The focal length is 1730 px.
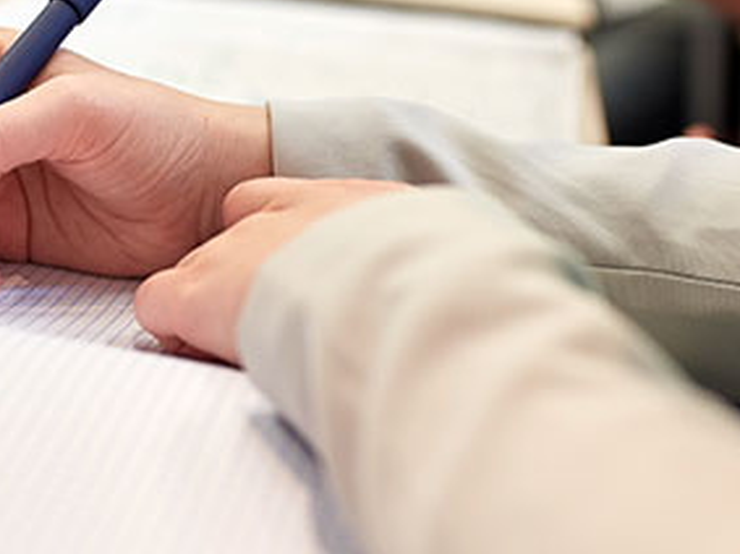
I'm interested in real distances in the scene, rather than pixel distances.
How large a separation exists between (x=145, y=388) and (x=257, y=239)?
0.25 feet

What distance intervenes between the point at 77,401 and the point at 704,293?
0.96 ft

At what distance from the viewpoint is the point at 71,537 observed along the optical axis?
0.48 m

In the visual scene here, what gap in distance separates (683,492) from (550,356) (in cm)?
6

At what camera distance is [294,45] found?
112 cm

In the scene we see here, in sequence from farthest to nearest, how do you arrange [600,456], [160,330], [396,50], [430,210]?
[396,50]
[160,330]
[430,210]
[600,456]

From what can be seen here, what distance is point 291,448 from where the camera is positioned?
0.56 m

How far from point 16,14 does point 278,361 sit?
434 millimetres

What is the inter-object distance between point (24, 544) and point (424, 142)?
1.10ft

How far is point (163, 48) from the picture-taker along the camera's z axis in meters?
1.05

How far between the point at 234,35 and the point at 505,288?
67 cm

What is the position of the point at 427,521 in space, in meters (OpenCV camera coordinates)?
(0.01, 0.06, 0.44)

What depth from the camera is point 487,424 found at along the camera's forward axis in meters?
0.45

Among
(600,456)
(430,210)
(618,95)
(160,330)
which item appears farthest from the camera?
(618,95)

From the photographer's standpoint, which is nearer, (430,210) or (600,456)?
(600,456)

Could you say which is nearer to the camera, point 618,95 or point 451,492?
point 451,492

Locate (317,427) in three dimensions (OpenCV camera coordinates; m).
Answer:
(-0.02, 0.04, 0.51)

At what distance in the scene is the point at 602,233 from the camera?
0.74 meters

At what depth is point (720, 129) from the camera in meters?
1.81

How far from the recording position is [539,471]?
0.43m

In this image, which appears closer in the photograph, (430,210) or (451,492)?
(451,492)

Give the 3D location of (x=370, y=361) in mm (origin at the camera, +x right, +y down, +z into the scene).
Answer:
(0, 24, 493)

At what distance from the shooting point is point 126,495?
507 mm
